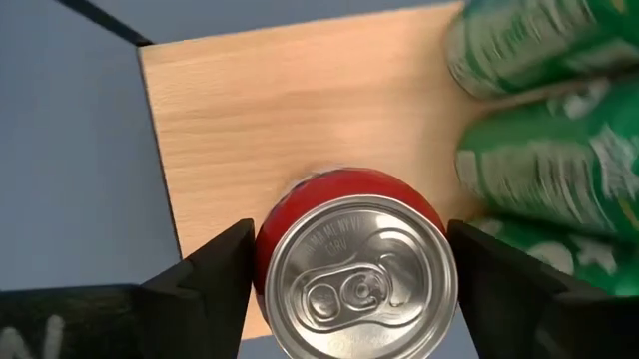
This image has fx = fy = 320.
tool tip to the green can seen at (526, 44), distance please
Report lengths in centimeters.
=> 11.0 cm
my fingertips and the placed can seen at (355, 272): how far apart in centimeters?
=> 2.4 cm
